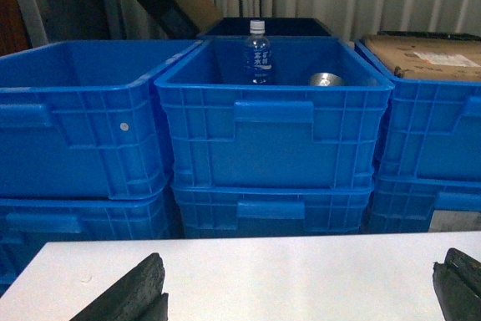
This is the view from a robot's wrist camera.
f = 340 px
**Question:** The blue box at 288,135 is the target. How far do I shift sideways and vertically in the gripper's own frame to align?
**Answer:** 1.2 centimetres right and 10.9 centimetres down

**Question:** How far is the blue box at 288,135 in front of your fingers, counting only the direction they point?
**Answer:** 36.1 centimetres

